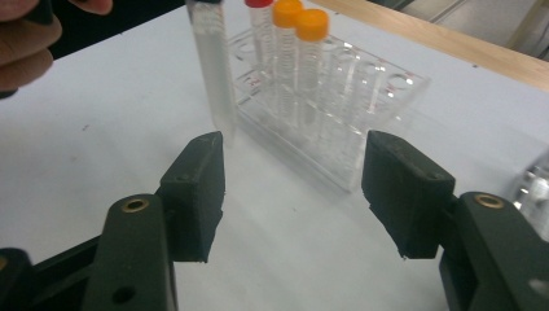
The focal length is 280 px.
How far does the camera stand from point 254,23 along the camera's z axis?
0.682 ft

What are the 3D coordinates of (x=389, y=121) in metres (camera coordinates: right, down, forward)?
(0.078, -0.023, 0.190)

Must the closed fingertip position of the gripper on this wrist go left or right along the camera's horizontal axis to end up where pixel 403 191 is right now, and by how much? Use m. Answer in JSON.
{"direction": "right", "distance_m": 0.029}

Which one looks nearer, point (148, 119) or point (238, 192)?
point (238, 192)

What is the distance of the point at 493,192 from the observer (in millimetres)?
230

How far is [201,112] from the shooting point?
30.1cm

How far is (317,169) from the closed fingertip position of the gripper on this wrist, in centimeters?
14.3

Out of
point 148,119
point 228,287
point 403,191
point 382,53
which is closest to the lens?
point 403,191

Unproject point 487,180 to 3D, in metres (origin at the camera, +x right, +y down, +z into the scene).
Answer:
(0.181, 0.022, 0.237)

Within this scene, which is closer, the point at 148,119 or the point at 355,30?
the point at 148,119

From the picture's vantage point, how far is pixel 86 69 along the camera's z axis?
13.99 inches

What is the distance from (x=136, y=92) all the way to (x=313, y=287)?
281 millimetres

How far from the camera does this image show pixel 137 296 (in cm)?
4.7

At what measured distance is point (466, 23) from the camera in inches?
68.39

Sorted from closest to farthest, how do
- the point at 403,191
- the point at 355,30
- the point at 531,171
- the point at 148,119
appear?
the point at 403,191 → the point at 531,171 → the point at 148,119 → the point at 355,30

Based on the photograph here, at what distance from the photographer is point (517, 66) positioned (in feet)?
1.181

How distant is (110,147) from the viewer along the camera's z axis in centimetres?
27.5

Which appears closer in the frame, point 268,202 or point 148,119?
point 268,202

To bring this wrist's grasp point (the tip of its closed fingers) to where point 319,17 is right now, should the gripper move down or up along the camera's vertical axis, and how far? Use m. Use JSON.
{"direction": "up", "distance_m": 0.091}

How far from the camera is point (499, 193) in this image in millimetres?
229

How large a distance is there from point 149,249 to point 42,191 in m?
0.261

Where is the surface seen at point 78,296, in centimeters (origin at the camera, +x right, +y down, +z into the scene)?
(-4.3, 3.1, 6.1)

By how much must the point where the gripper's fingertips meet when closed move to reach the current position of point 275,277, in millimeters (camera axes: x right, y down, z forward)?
(-8, 79, 84)

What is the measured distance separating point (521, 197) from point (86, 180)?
355 millimetres

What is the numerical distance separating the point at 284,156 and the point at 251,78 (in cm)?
8.2

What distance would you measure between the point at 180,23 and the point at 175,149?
246 mm

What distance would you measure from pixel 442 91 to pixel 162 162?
0.302 metres
